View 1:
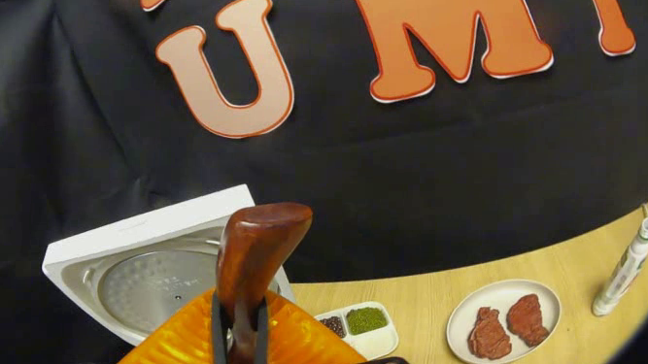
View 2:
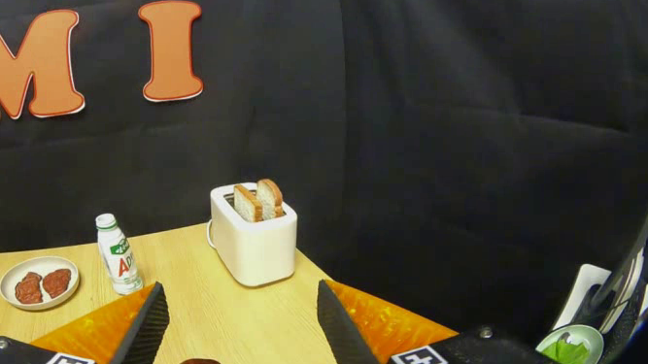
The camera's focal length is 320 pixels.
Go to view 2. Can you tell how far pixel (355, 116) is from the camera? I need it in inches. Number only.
38.5
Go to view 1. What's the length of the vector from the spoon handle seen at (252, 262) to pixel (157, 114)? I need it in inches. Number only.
27.6
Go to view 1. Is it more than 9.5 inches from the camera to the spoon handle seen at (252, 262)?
no
